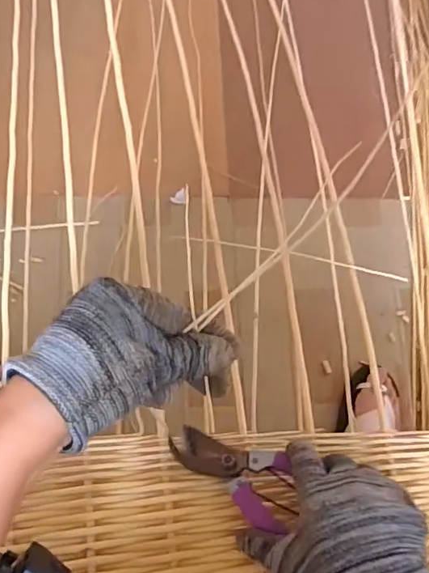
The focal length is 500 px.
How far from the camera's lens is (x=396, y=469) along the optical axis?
0.373 m

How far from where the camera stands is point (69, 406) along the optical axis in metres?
0.225

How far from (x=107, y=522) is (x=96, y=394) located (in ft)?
0.547

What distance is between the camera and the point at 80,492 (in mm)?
353

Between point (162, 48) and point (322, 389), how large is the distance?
632 mm

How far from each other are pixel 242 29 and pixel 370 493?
0.892 metres

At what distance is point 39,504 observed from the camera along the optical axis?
342 millimetres

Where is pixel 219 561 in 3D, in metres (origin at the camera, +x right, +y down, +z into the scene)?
(0.004, 0.204, 0.329)

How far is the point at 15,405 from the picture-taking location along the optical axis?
0.224 metres

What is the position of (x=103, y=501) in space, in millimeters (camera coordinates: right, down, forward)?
(-86, 166, 351)

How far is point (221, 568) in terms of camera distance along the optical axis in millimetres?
326

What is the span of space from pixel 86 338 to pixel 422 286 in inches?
31.46

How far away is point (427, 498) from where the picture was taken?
36.7 cm

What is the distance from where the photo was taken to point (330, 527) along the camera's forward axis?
26.9 cm

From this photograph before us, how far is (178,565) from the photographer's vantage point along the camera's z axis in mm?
328

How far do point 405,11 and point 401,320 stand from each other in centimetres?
59.1

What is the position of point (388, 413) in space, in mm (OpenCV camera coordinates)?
(266, 201, 742)
